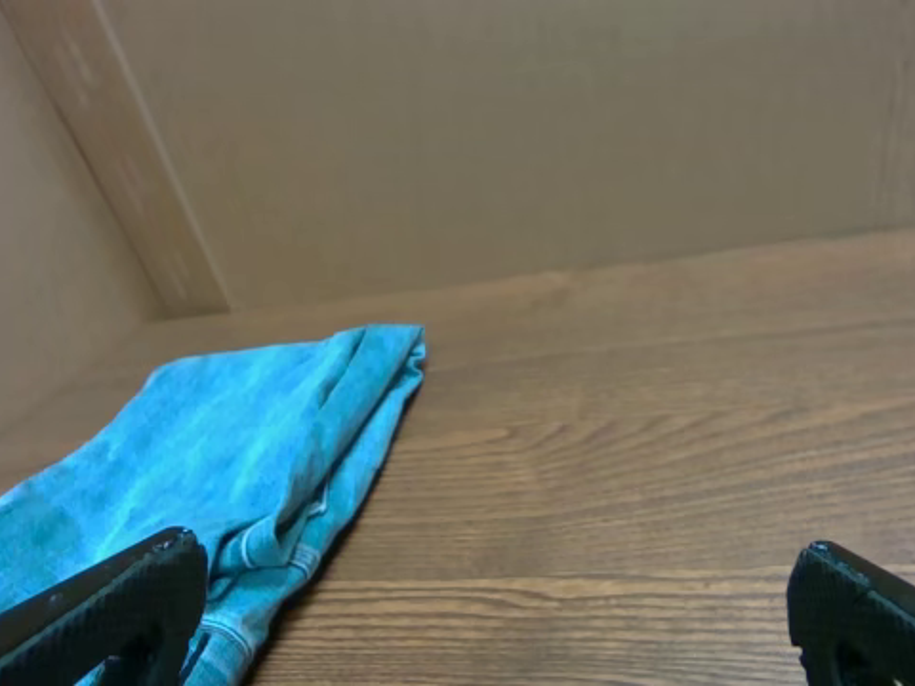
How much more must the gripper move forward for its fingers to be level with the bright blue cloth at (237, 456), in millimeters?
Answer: 237 mm
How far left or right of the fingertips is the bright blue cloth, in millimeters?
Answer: Left 162 mm
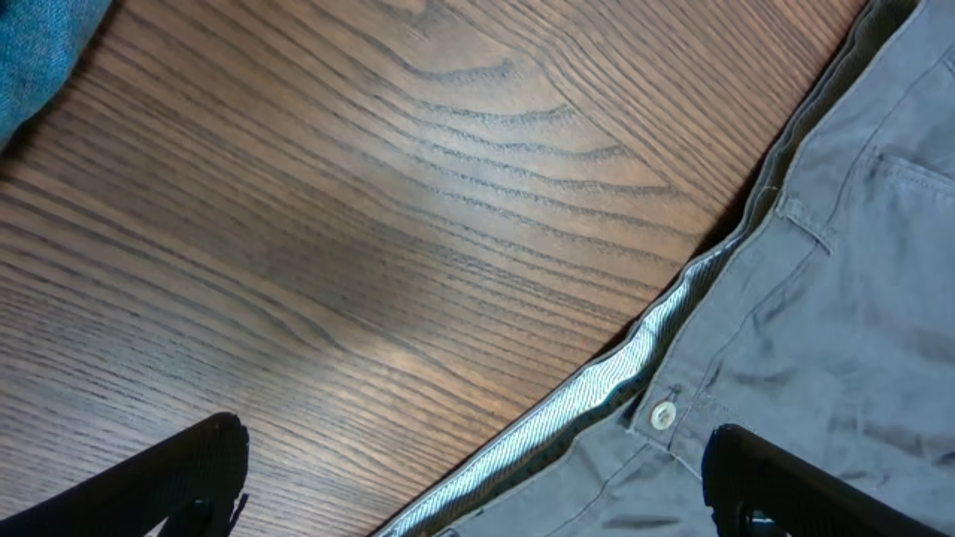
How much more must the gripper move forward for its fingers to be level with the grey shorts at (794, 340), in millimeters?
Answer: 155 mm
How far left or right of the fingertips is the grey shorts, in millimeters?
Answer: Right 178 mm
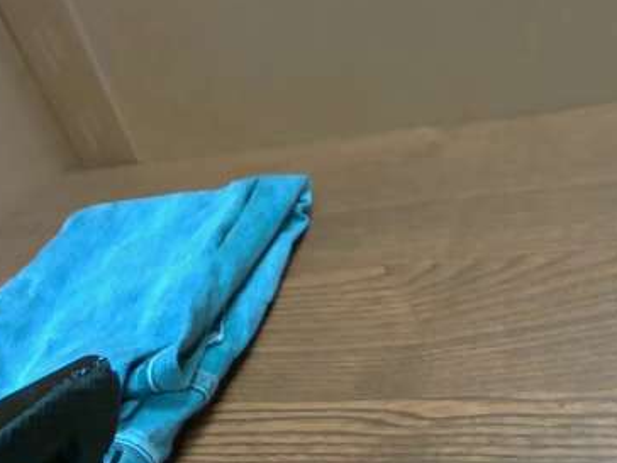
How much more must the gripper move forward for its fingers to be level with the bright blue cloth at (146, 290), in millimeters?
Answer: 237 mm
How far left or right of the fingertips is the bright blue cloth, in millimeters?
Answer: Left 162 mm
